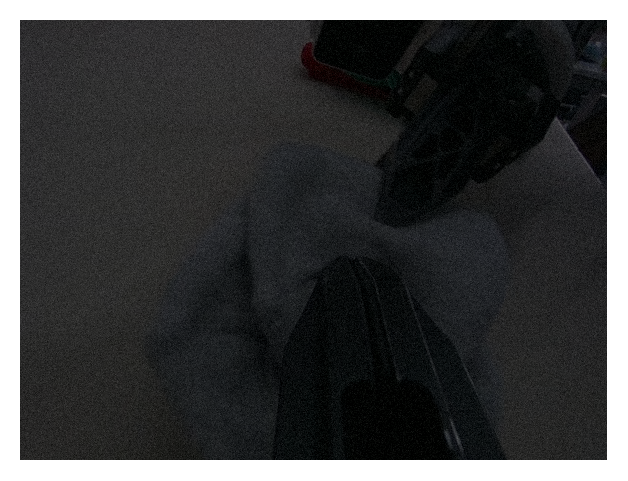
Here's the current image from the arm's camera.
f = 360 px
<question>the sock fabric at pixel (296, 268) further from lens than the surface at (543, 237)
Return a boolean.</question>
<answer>false</answer>
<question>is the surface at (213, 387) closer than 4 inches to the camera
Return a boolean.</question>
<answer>true</answer>
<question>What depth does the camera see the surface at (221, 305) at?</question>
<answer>3.5 inches</answer>
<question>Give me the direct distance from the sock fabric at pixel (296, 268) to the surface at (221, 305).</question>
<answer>0.8 inches</answer>
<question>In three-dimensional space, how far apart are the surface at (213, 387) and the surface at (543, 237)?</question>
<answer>7.0 inches</answer>
